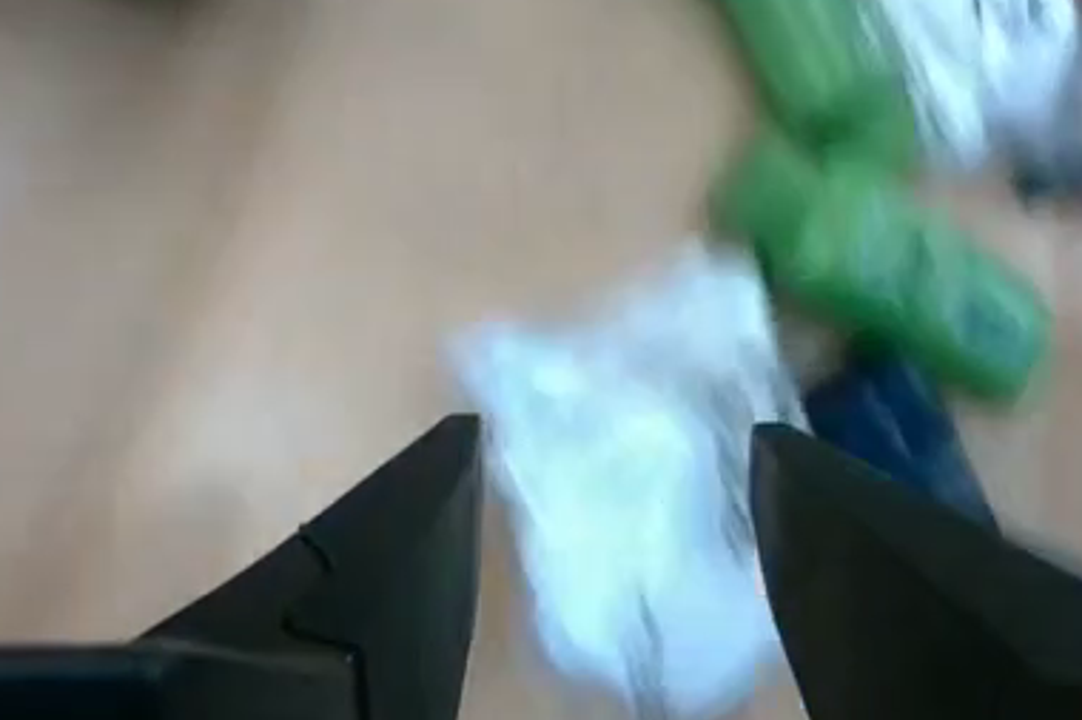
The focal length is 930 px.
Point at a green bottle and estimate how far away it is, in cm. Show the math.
Position in the image: (872, 260)
Edge pixels: (851, 330), (918, 204)
Size in pixels = √((918 - 851)² + (330 - 204)²) = 143 px
Physical size ≈ 3.3 cm
Distance = focal length · physical size / size in pixels = 930 · 3.3 / 143 = 21.5 cm
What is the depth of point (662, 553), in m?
0.17
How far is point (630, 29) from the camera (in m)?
0.22
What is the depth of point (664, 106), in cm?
22.2
